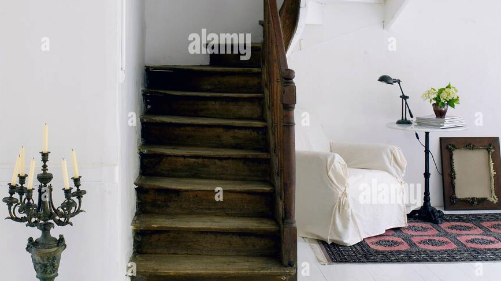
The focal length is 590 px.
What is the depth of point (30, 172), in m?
2.720
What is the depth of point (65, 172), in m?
2.678
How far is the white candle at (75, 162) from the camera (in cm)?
273.4
